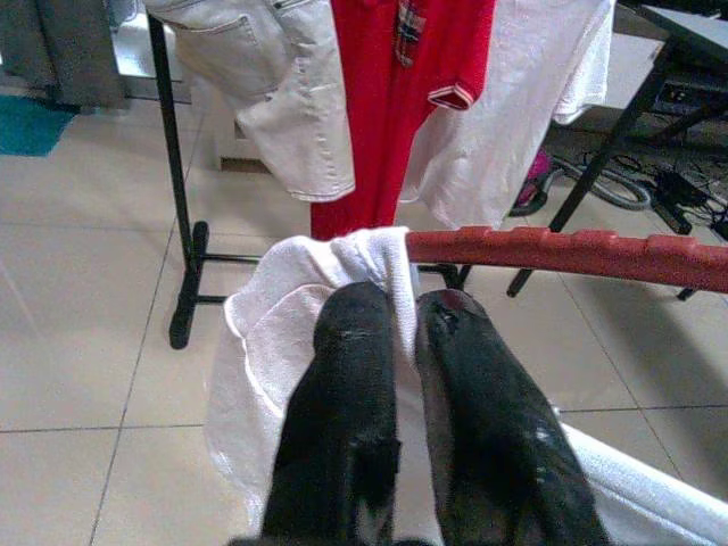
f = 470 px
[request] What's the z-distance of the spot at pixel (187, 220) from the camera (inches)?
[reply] approx. 35.8in
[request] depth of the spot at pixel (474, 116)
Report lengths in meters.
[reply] approx. 0.800m
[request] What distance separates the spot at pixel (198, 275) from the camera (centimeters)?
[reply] approx. 102.4cm
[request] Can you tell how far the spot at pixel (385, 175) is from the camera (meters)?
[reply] approx. 0.792m
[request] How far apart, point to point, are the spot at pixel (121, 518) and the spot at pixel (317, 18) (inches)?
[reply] approx. 31.1in
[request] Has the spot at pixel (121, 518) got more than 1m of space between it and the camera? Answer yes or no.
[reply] no
